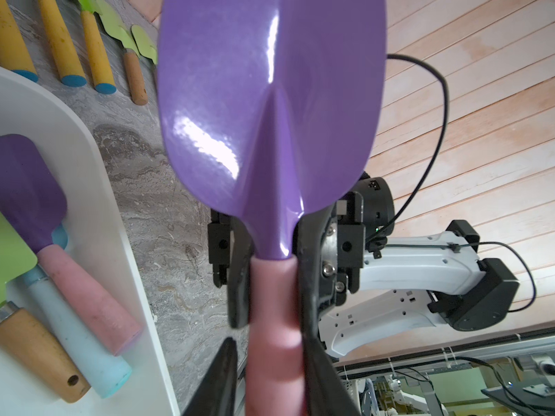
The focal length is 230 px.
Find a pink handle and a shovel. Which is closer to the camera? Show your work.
Pink handle: at (111, 322), depth ≈ 18.2 cm
Shovel: at (270, 81), depth ≈ 7.0 cm
Depths: 7.0 < 18.2
Answer: shovel
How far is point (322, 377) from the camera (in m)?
0.070
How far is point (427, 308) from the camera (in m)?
0.336
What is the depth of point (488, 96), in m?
0.603
